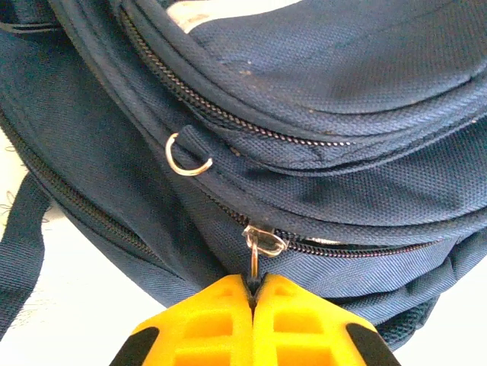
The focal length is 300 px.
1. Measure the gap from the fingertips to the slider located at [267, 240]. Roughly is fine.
2cm.
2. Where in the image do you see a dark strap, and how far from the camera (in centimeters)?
[19, 252], 13cm
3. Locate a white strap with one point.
No white strap in view.
